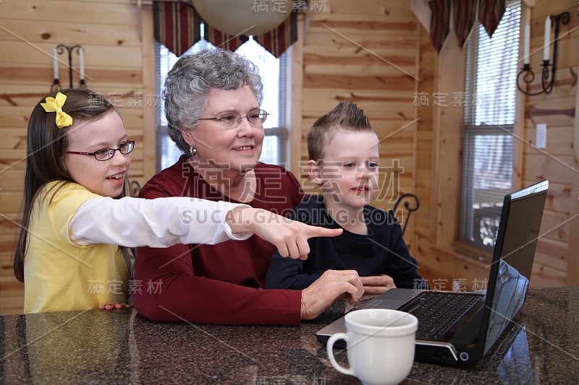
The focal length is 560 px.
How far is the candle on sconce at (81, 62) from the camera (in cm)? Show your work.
Endpoints: (80, 47), (82, 80)
True span ≈ 20.5 cm
Apparent span = √((82 − 80)² + (80 − 47)²) = 33 px
Depth = focal length × true span ÷ apparent span = 560 × 20.5 ÷ 33 = 347.9 cm
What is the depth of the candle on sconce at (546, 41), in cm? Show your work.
Endpoints: (548, 16), (546, 61)
True span ≈ 21.8 cm
Apparent span = √((548 − 546)² + (61 − 16)²) = 45 px
Depth = focal length × true span ÷ apparent span = 560 × 21.8 ÷ 45 = 271.3 cm
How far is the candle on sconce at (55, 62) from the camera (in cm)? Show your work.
Endpoints: (55, 46), (56, 82)
True span ≈ 22.1 cm
Apparent span = √((56 − 55)² + (82 − 46)²) = 36 px
Depth = focal length × true span ÷ apparent span = 560 × 22.1 ÷ 36 = 343.8 cm
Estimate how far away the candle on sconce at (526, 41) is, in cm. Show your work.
Endpoints: (527, 23), (526, 64)
True span ≈ 21.3 cm
Apparent span = √((527 − 526)² + (64 − 23)²) = 41 px
Depth = focal length × true span ÷ apparent span = 560 × 21.3 ÷ 41 = 290.9 cm
